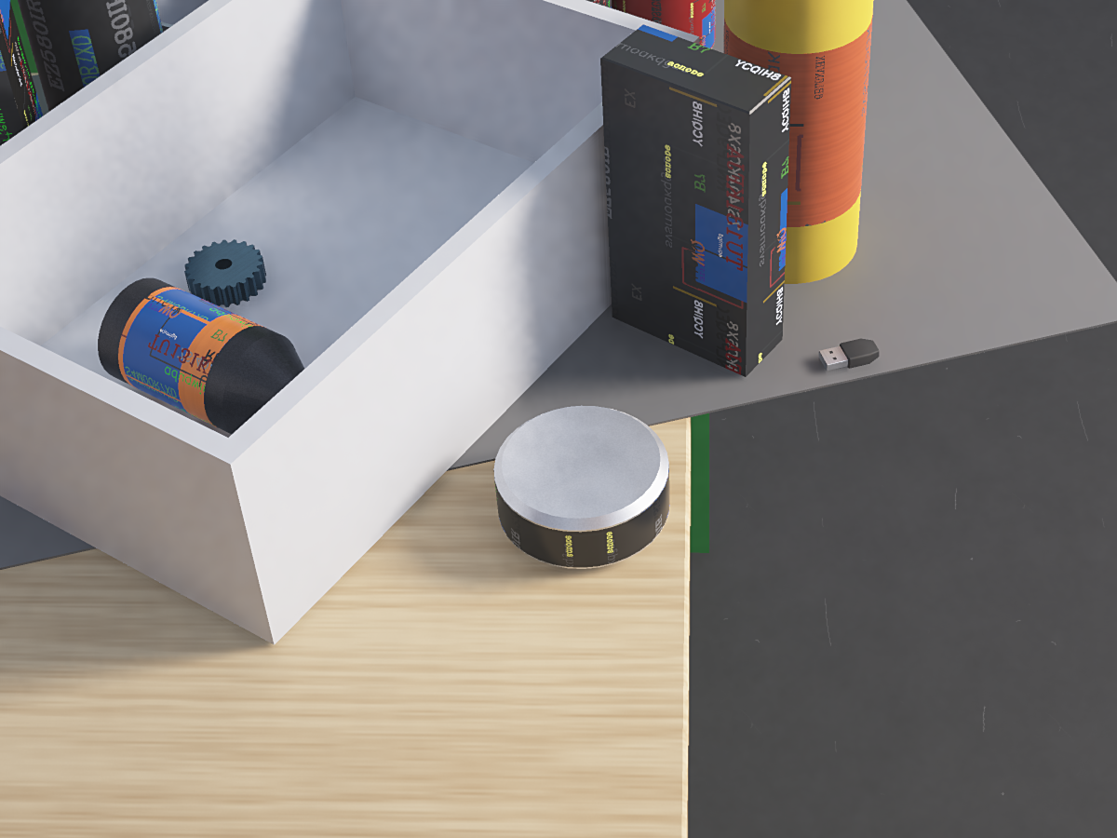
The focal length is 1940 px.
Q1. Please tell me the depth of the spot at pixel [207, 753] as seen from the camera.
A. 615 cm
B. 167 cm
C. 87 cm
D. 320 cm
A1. C.

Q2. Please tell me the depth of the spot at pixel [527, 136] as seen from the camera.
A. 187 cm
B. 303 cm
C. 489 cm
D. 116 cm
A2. D.

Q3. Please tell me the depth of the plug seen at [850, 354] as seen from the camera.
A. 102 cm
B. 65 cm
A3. A.

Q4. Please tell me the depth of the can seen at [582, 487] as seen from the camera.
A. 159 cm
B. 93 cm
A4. B.

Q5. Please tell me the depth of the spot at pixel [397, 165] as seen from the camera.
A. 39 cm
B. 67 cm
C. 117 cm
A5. C.

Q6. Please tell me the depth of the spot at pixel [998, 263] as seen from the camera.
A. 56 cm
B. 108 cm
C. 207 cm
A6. B.

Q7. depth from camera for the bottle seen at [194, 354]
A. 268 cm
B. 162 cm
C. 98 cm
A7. C.

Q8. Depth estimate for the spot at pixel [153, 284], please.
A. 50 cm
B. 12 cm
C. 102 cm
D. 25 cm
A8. C.

